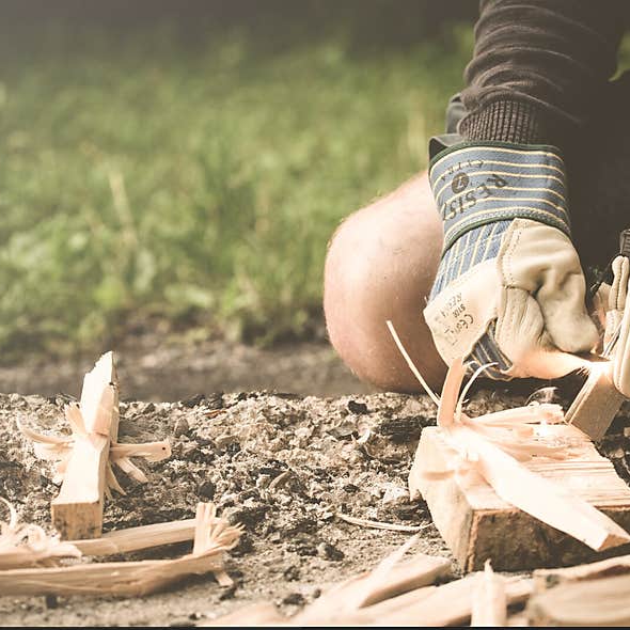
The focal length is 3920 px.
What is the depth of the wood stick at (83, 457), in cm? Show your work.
Endpoints: (112, 351), (72, 540)
Real size: about 16.9 cm
Size in the image = sqrt((112 - 72)^2 + (540 - 351)^2) = 193 px
Distance = focal length * real size / size in the image = 3920 * 16.9 / 193 = 343.3 cm
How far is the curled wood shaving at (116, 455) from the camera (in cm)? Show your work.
Endpoints: (16, 425), (145, 474)
Real size: about 12.2 cm
Size in the image = sqrt((145 - 16)^2 + (474 - 425)^2) = 138 px
Distance = focal length * real size / size in the image = 3920 * 12.2 / 138 = 346.6 cm
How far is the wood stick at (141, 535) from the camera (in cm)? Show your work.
Endpoints: (77, 549), (195, 528)
Real size: about 10.4 cm
Size in the image = sqrt((195 - 77)^2 + (549 - 528)^2) = 120 px
Distance = focal length * real size / size in the image = 3920 * 10.4 / 120 = 339.7 cm
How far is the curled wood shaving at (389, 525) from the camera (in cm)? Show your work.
Endpoints: (335, 516), (430, 527)
Real size: about 8.5 cm
Size in the image = sqrt((430 - 335)^2 + (527 - 516)^2) = 96 px
Distance = focal length * real size / size in the image = 3920 * 8.5 / 96 = 347.1 cm
